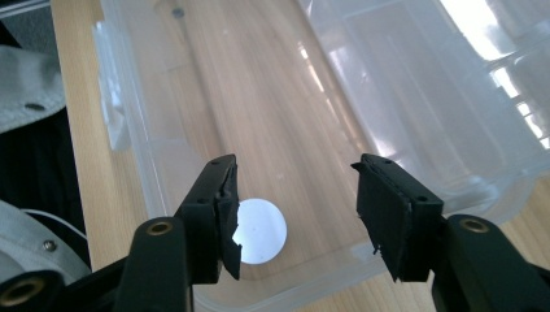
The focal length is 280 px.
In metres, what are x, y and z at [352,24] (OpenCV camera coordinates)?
(0.081, -0.137, 0.292)

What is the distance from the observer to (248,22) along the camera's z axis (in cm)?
29.4

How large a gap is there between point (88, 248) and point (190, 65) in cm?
18.5

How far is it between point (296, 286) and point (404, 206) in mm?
171

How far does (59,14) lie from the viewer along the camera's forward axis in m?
0.300

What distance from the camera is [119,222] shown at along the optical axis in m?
0.232

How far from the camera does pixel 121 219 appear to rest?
233 millimetres

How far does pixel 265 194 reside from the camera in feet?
0.781

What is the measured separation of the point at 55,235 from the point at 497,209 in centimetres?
36.9

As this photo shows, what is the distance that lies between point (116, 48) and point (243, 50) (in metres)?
0.141

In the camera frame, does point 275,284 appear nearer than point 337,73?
Yes

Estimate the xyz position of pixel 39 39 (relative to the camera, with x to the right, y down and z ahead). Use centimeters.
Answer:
(-93.4, -46.2, 111.4)

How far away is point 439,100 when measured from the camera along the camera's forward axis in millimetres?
264

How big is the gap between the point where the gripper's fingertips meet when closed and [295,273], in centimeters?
13.6

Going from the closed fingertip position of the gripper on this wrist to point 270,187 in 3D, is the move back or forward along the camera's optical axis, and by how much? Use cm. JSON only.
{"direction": "forward", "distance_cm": 12.7}

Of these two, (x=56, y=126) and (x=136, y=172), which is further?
(x=56, y=126)

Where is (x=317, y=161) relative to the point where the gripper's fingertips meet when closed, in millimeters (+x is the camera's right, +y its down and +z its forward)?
(28, -2, 134)

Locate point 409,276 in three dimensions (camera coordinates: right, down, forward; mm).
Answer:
(35, 31, 73)

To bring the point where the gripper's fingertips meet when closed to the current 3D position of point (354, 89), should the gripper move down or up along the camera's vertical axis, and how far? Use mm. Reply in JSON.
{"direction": "up", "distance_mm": 70}

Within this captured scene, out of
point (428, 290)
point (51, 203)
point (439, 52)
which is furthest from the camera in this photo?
point (439, 52)

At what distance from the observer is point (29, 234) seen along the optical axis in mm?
222

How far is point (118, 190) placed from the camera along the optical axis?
24.1 cm

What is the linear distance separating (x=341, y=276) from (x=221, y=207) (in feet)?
0.582

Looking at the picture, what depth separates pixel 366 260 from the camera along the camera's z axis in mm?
221

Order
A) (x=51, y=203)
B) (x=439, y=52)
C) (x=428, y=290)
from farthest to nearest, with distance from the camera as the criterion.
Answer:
(x=439, y=52)
(x=51, y=203)
(x=428, y=290)

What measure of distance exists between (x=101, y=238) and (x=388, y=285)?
9.10 inches
